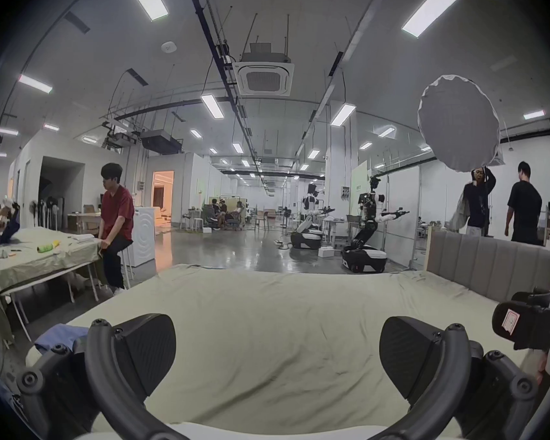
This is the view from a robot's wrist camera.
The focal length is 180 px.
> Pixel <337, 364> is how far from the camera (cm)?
About 36.4 centimetres.
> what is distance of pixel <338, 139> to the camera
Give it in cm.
About 623.0 centimetres.
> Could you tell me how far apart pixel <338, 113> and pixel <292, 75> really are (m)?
About 1.955 metres.
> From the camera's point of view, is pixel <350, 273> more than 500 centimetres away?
No.
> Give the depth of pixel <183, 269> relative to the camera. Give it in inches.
About 42.0 inches.
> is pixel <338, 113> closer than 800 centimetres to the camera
Yes.
